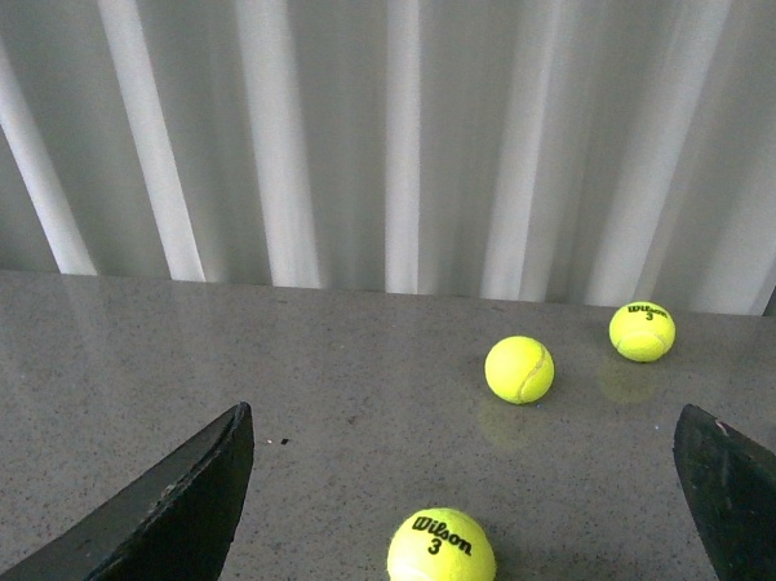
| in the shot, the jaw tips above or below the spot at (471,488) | above |
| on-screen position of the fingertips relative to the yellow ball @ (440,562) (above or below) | above |
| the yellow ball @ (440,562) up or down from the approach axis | down |
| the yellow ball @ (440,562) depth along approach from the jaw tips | 11 centimeters |
